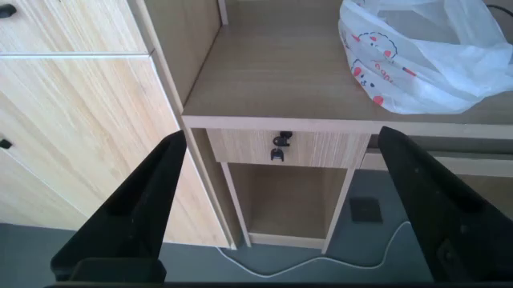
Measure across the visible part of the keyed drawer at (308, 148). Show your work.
Real span ≈ 29.0 cm
Edges: (211, 144), (365, 151)
Span in the image = √((365 − 211)² + (151 − 144)²) = 154 px
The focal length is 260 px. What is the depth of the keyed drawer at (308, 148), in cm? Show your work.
Depth = focal length × real span / span in the image = 260 × 29.0 / 154 = 49.0 cm
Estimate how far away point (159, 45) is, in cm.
36.4
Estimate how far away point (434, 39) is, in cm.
49.7
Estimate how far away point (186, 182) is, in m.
0.609
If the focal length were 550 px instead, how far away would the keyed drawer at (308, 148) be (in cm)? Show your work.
Depth = focal length × real span / span in the image = 550 × 29.0 / 154 = 103.6 cm
